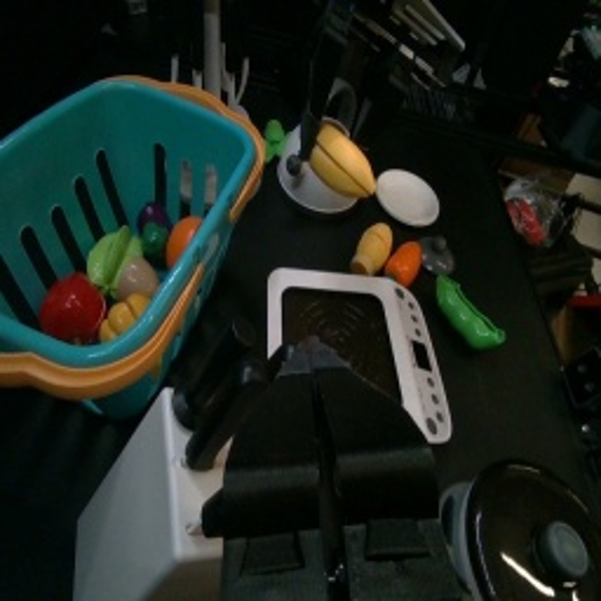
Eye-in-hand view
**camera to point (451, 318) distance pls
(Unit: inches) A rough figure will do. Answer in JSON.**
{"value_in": 17}

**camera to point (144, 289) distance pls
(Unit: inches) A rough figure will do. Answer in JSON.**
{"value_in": 14}

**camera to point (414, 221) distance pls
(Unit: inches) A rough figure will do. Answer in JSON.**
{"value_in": 20}

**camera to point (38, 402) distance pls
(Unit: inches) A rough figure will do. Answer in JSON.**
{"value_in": 13}

